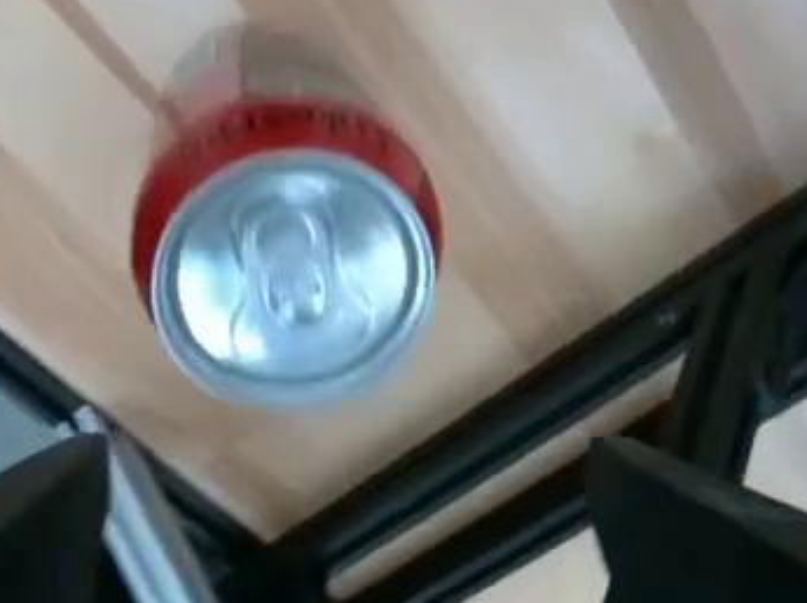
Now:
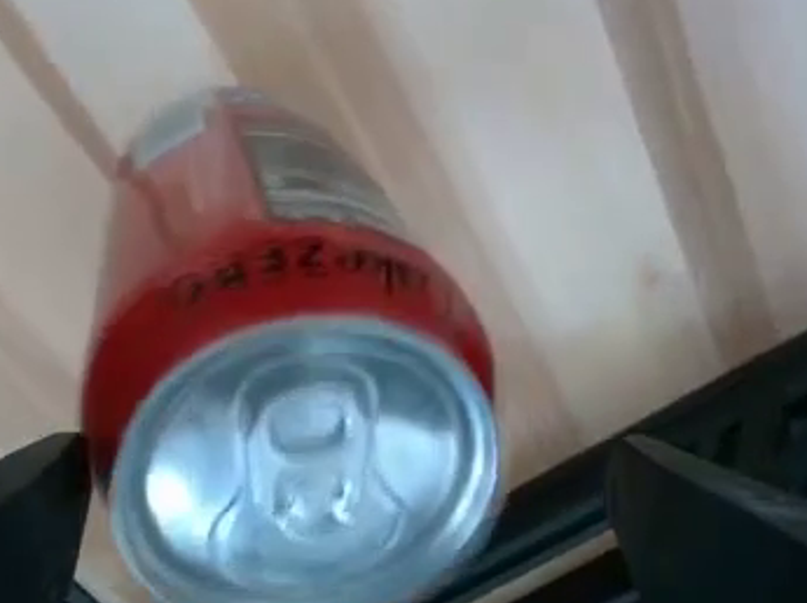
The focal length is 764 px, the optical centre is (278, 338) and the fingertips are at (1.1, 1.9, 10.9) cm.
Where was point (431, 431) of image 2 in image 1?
[378, 237]
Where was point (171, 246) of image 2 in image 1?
[181, 131]
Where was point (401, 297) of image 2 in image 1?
[340, 136]
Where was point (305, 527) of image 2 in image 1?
[296, 319]
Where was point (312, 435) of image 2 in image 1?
[290, 249]
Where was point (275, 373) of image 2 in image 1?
[256, 203]
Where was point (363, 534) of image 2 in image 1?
[342, 322]
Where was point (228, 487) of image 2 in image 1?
[236, 293]
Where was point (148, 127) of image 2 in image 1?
[177, 65]
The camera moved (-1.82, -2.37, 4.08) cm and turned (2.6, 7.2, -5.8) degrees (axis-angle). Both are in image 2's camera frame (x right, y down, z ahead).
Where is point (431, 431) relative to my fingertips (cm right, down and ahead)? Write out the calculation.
In image 1: (378, 237)
Lens distortion: small
With the camera's turn undone = (378, 237) rotated by (-2.6, -7.2, 5.8) degrees = (289, 278)
Shift in y = 278 - 431 = -153 px
Pixels from centre = 278 - 338 = -60 px
Depth = (focal length · move down - pixels from centre · move ahead) / shift = (764 · (-2.37) - (-60) · 4.08) / (-153) = (-1810.68 - (-244.8)) / (-153) = -1565.88 / (-153) = 10.2 cm
Right of the camera = (x - centre x) · depth / focal length = (431 - 278) · 10.2 / 764 = 2.0 cm
Down from the camera = (y - centre y) · depth / focal length = (431 - 338) · 10.2 / 764 = 1.2 cm
Offset = (right, down, depth) - fingertips = (2.0, 1.2, 10.2) - (1.1, 1.9, 10.9) = (0.9, -0.7, -0.7) cm
Between the fingers? yes
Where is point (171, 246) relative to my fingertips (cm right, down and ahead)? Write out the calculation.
In image 1: (181, 131)
Lens distortion: small
With the camera's turn undone = (181, 131) rotated by (-2.6, -7.2, 5.8) degrees = (103, 150)
Shift in y = 150 - 246 = -96 px
Pixels from centre = 150 - 338 = -188 px
Depth = (focal length · move down - pixels from centre · move ahead) / shift = (764 · (-2.37) - (-188) · 4.08) / (-96) = (-1810.68 - (-767.04)) / (-96) = -1043.64 / (-96) = 10.9 cm
Right of the camera = (x - centre x) · depth / focal length = (171 - 278) · 10.9 / 764 = -1.5 cm
Down from the camera = (y - centre y) · depth / focal length = (246 - 338) · 10.9 / 764 = -1.3 cm
Offset = (right, down, depth) - fingertips = (-1.5, -1.3, 10.9) - (1.1, 1.9, 10.9) = (-2.6, -3.2, 0.0) cm
Between the fingers? no
